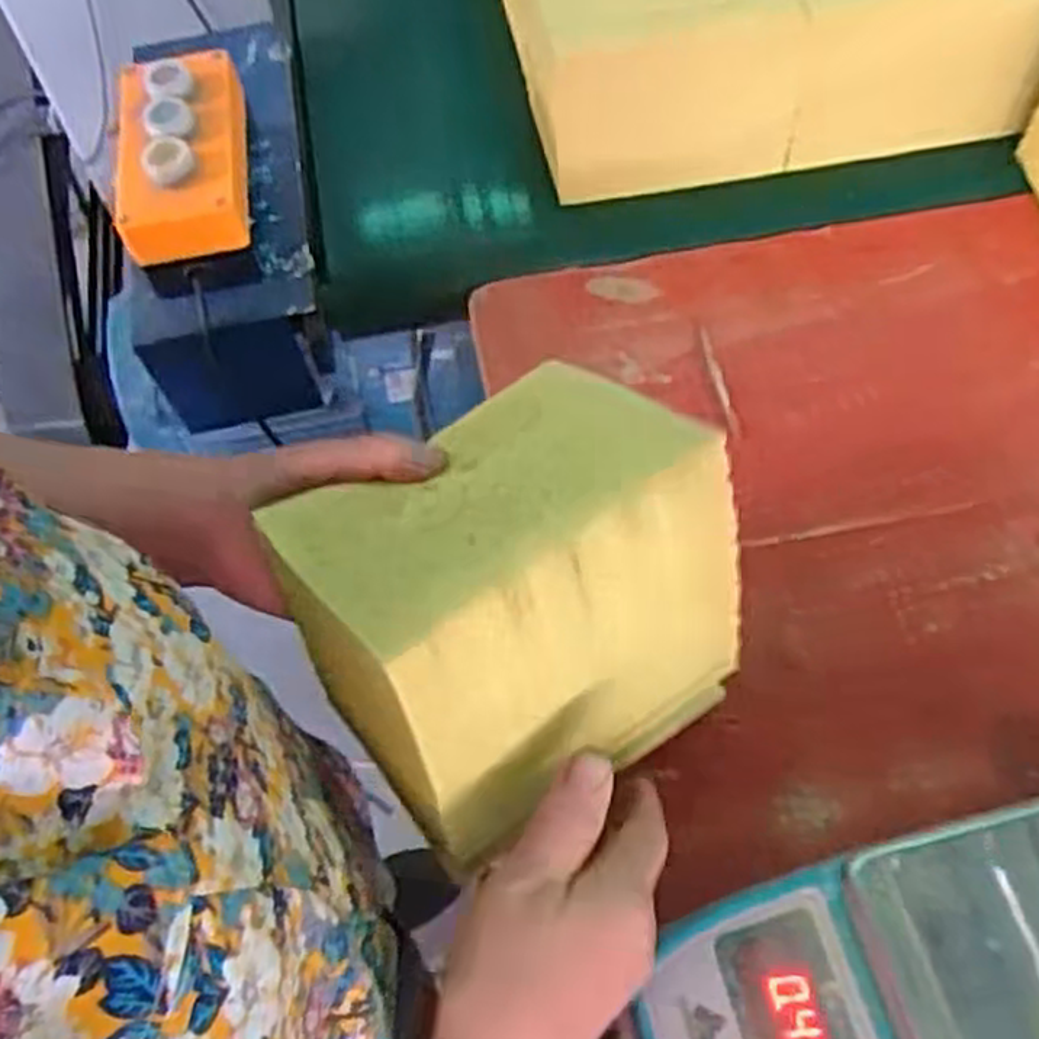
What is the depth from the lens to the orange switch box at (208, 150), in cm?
63.4
